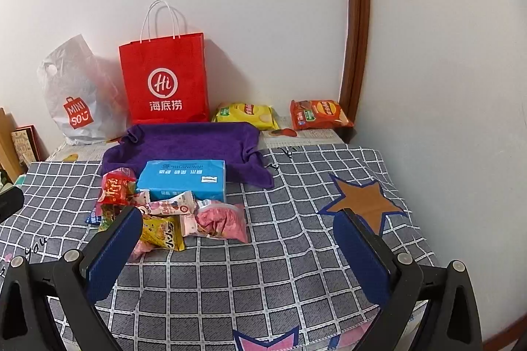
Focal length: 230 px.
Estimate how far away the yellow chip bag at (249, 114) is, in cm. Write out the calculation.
Real size ≈ 16.9 cm
Edges: (217, 109), (275, 119)
Size in the image = sqrt((275 - 217)^2 + (119 - 109)^2) = 59 px
Distance from the camera = focal length * real size / size in the image = 230 * 16.9 / 59 = 65.9 cm
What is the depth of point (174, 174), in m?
0.380
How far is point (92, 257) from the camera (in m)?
0.061
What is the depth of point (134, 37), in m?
0.576
